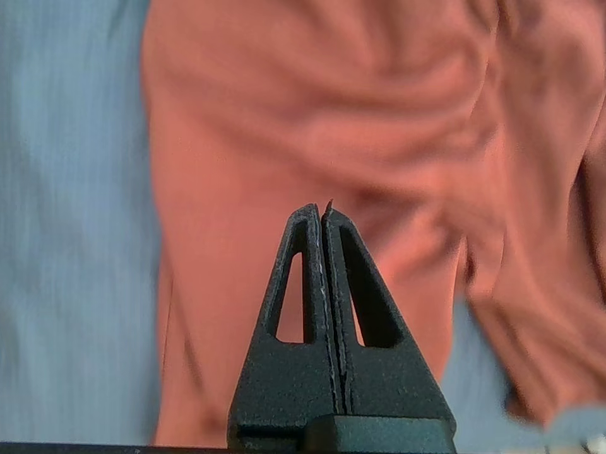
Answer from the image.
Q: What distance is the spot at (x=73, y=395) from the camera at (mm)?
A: About 261 millimetres.
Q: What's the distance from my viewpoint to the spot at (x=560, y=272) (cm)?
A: About 37.3 centimetres.
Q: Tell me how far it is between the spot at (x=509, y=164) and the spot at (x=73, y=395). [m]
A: About 0.383 metres.
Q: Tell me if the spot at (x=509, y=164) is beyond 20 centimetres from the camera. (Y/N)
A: Y.
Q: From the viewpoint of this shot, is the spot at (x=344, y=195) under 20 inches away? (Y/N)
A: Y.
